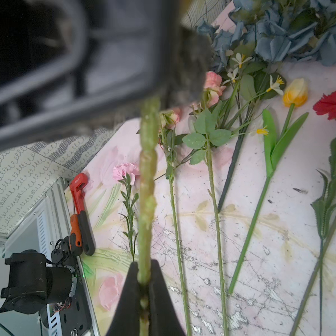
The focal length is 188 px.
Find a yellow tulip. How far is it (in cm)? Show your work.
Position in the image: (295, 93)
Edges: (295, 79), (295, 107)
Apparent size = 107 − 79 = 28 px
Real size ≈ 4.3 cm
Distance = focal length × real size ÷ apparent size = 188 × 4.3 ÷ 28 = 28.9 cm
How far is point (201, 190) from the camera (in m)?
0.348
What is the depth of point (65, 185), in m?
0.623
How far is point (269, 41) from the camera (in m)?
0.323
